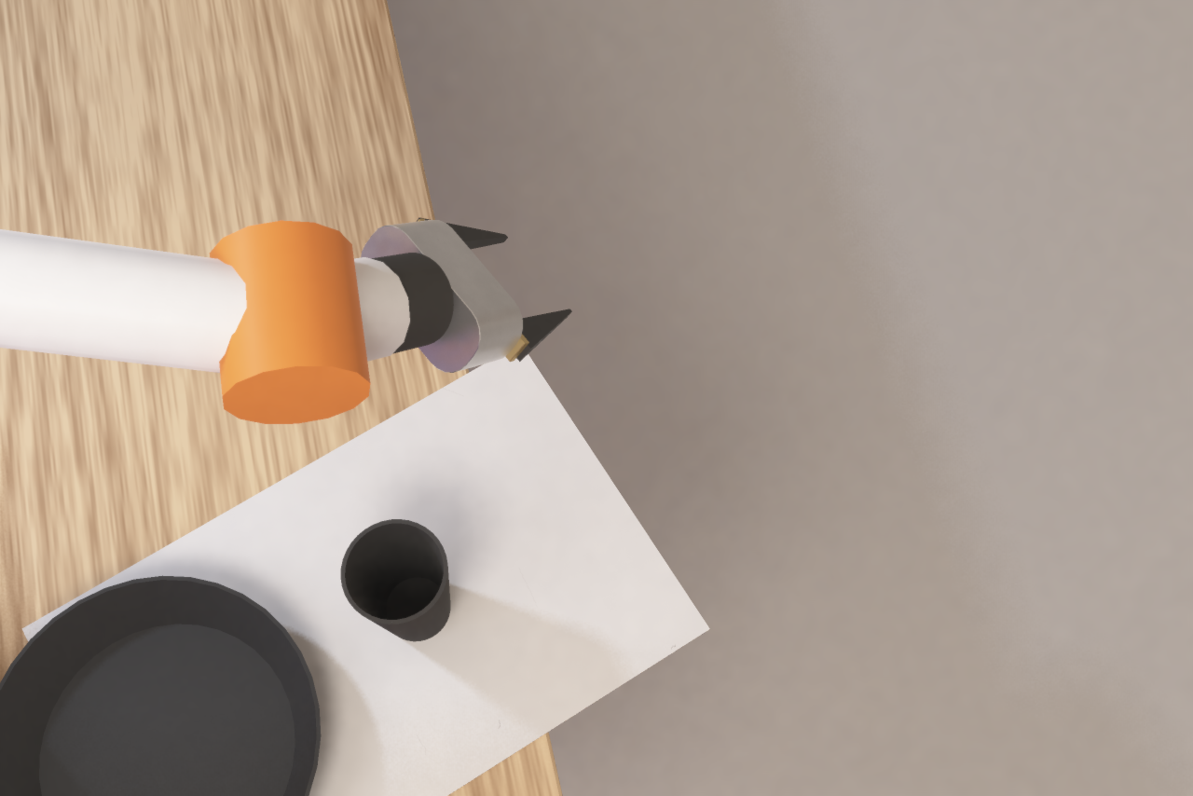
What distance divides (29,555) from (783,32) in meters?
1.377

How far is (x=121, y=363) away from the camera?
3.692 ft

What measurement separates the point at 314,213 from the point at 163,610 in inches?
13.94

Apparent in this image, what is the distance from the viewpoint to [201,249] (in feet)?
3.812

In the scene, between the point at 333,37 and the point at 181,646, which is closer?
the point at 181,646

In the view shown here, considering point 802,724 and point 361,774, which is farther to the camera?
point 802,724

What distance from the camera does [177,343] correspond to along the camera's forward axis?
74.5cm

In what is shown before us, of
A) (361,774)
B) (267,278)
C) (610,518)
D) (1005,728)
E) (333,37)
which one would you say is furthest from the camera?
(1005,728)

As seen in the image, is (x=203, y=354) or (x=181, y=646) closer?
(x=203, y=354)

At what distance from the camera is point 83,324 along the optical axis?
73.0 cm

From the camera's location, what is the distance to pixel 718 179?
195.5 cm

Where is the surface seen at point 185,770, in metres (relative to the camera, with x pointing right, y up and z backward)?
(-0.297, -0.270, -1.003)

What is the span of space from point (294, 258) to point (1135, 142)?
1554mm

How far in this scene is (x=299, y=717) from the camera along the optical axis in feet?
3.294

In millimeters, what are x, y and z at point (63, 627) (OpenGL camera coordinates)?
(-388, -167, -1008)

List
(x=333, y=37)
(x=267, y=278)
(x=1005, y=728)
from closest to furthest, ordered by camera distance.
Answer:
(x=267, y=278) < (x=333, y=37) < (x=1005, y=728)

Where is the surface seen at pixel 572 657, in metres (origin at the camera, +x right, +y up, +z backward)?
(-0.018, -0.193, -1.033)

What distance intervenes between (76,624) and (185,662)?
82mm

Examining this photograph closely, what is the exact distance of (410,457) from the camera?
1.091 meters

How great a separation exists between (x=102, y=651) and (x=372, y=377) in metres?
0.291

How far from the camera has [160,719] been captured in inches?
40.01

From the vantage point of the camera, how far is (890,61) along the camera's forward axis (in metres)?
2.022

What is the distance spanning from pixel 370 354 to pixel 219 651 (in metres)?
0.340
